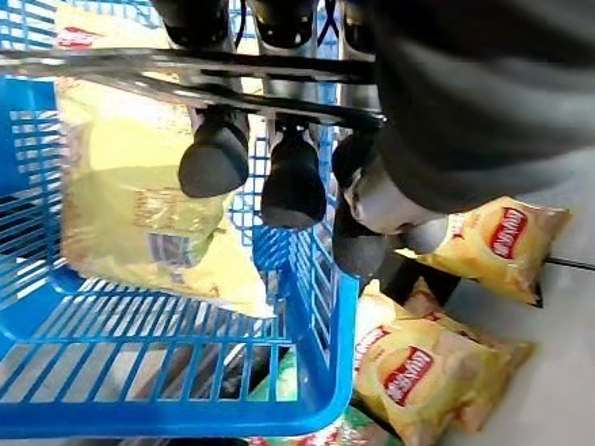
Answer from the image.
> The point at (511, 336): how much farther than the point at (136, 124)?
About 39.6 cm.
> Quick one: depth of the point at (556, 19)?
4.5 cm from the camera.
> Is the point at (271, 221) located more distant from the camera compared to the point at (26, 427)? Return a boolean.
false
